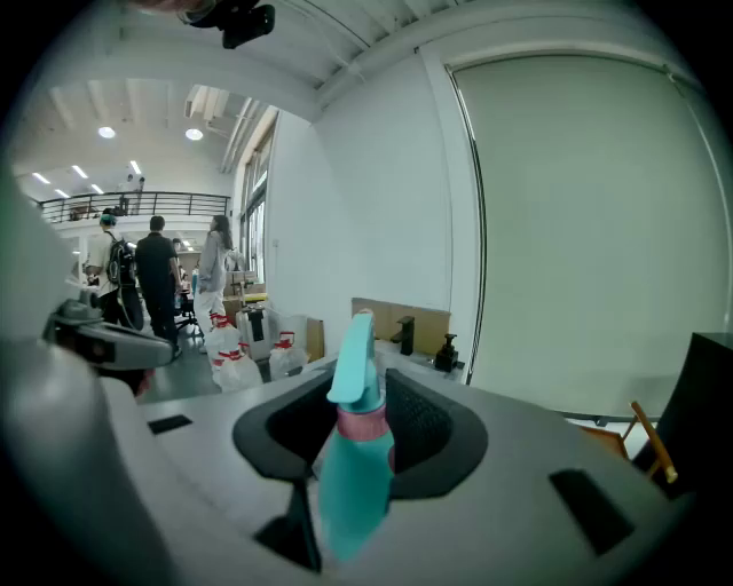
**For this image, determine the depth of the spot at pixel x=441, y=176. No need to be exact.**
67 centimetres

**At what distance from the camera does the spot at pixel x=340, y=321 appear? No need to be exact.**
119 centimetres

**please estimate depth for the spot at pixel x=501, y=286
No need to be exact.**
64 centimetres

**Checking: how far is the spot at pixel x=375, y=139 from my camera right now? No need to be exact.**
87 centimetres

**What is the distance between the camera and the spot at pixel x=439, y=159? No need to be exact.**
66 centimetres

**Compute the depth of the spot at pixel x=434, y=169 in camera coordinates. No need to be exact.**
69 centimetres

**Distance from the spot at pixel x=439, y=159 to the spot at pixel x=340, y=321? No need to be exact.**
112 centimetres

